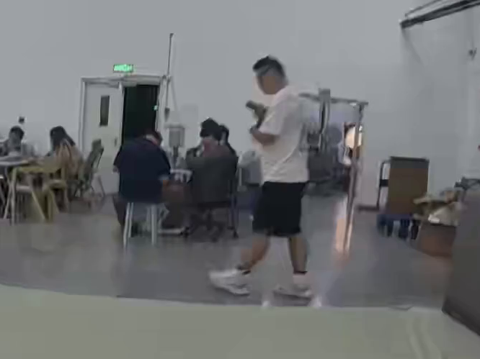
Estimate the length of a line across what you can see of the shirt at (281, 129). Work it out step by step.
Physical span ≈ 64.5 cm
Edges: (281, 89), (283, 182)
Span in the image = √((283 - 281)² + (182 - 89)²) = 93 px
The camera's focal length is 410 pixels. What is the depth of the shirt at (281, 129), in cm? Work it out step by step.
Distance = focal length × physical span / span in the image = 410 × 64.5 / 93 = 284.4 cm
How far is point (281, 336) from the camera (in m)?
1.273
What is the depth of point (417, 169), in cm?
532.6
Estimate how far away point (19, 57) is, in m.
6.678
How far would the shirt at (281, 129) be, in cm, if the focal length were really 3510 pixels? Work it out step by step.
Distance = focal length × physical span / span in the image = 3510 × 64.5 / 93 = 2434.4 cm
